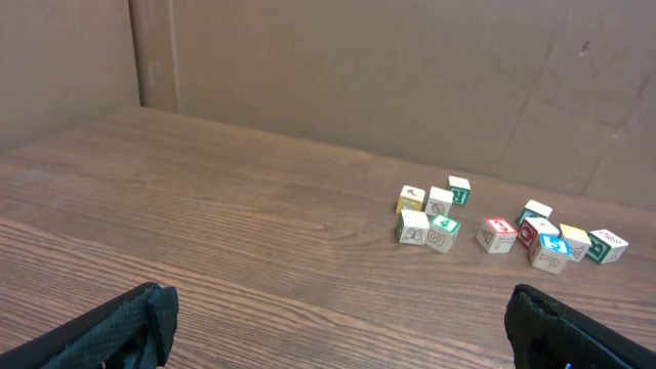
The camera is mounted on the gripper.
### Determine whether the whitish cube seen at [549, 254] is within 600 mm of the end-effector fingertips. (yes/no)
Yes

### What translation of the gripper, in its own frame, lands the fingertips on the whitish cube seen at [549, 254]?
Right 253 mm, then down 165 mm, then forward 234 mm

